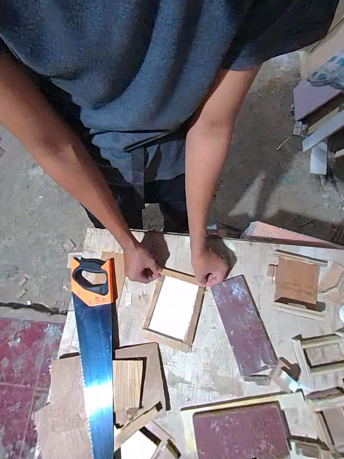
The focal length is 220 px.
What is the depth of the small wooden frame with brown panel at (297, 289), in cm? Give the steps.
Endpoints: (293, 253), (293, 314)
Real size ≈ 15.9 cm
Apparent size = 314 − 253 = 61 px
Depth = focal length × real size / apparent size = 220 × 15.9 / 61 = 57.3 cm
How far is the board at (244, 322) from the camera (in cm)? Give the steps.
Endpoints: (229, 278), (265, 379)
Real size ≈ 27.0 cm
Apparent size = √((265 − 229)² + (379 − 278)²) = 107 px
Depth = focal length × real size / apparent size = 220 × 27.0 / 107 = 55.5 cm
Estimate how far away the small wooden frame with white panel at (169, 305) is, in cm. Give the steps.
Endpoints: (187, 274), (165, 345)
Real size ≈ 20.0 cm
Apparent size = √((187 − 165)² + (345 − 274)²) = 74 px
Depth = focal length × real size / apparent size = 220 × 20.0 / 74 = 59.5 cm
